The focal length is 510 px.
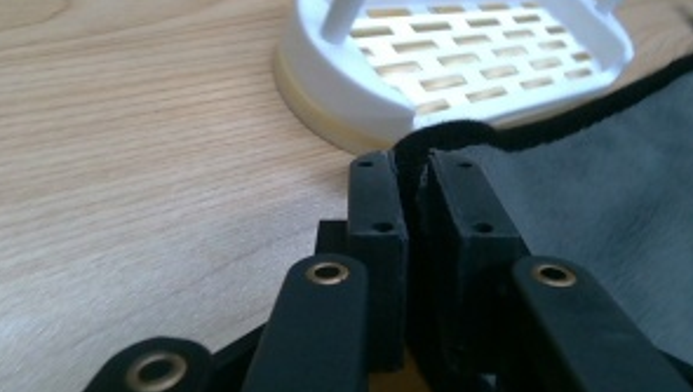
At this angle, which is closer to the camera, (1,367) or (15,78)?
(1,367)

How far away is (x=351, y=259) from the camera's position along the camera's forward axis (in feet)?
0.247

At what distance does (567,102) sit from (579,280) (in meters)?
0.155

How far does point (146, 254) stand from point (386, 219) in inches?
2.46

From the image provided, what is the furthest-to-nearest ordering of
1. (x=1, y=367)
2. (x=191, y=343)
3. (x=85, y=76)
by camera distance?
(x=85, y=76) → (x=1, y=367) → (x=191, y=343)

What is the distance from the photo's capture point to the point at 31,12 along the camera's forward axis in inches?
5.58

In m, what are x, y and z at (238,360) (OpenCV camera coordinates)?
(-0.014, 0.021, 0.067)

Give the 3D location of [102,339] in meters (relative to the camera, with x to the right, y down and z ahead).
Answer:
(-0.048, 0.028, 0.103)

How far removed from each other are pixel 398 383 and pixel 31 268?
0.079 m

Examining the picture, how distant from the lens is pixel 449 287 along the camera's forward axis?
0.262 feet

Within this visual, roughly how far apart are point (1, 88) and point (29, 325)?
62mm

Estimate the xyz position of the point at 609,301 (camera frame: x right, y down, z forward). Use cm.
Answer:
(3.4, 1.4, 6.5)

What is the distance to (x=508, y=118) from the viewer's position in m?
0.180

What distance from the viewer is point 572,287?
68 millimetres

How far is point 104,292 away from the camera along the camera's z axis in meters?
0.108

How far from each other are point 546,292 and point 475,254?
0.012m

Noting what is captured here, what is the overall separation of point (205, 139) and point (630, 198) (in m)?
0.157

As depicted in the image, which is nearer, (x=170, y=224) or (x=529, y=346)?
(x=529, y=346)

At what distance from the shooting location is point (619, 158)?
0.206 metres

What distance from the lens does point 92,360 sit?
101 mm

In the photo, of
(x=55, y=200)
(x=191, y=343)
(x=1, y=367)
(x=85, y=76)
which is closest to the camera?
(x=191, y=343)

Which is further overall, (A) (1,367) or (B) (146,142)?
(B) (146,142)

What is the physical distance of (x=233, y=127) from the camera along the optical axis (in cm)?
14.5
